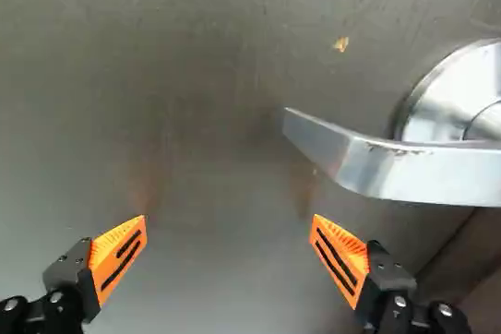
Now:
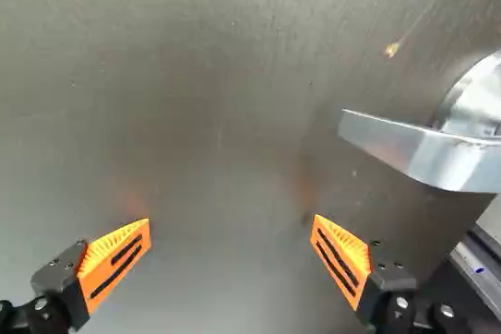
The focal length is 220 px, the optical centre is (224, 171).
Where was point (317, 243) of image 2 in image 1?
moved
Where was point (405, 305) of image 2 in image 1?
on the gripper
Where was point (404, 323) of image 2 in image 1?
on the gripper
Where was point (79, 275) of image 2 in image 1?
moved
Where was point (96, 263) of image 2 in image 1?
moved
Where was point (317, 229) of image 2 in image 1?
moved
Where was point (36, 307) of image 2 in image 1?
on the gripper
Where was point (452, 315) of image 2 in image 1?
on the gripper
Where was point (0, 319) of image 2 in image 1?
on the gripper
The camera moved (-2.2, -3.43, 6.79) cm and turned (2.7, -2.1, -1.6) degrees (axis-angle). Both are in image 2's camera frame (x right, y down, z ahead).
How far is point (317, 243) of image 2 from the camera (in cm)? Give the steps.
In image 1: it moved, so can't triangulate
Estimated depth ≈ 17.5 cm
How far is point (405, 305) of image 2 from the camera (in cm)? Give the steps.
In image 1: it moves with the camera, so can't triangulate
Estimated depth ≈ 10.0 cm
